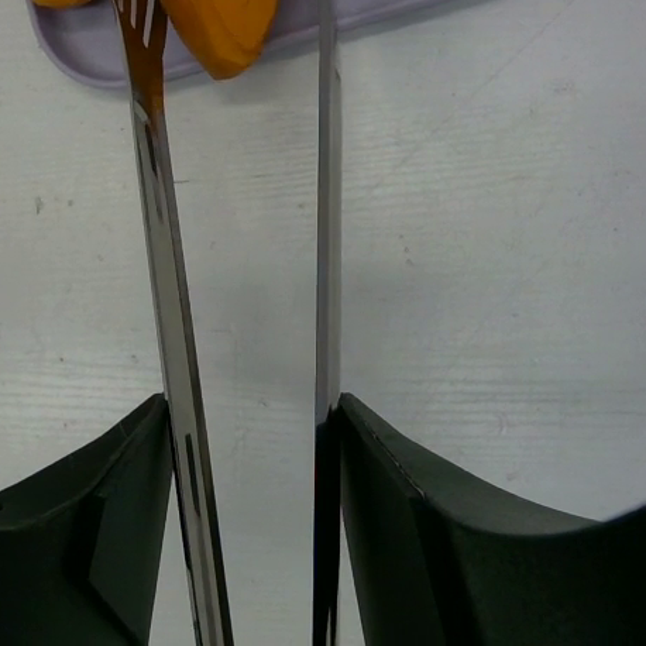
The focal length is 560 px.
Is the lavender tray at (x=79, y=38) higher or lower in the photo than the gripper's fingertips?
Higher.

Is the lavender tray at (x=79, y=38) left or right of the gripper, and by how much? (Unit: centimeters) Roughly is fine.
Left: 7 centimeters.

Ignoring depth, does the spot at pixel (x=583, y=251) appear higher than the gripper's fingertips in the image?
Yes.

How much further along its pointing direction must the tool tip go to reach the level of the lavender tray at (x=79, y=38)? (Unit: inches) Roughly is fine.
Approximately 6 inches.

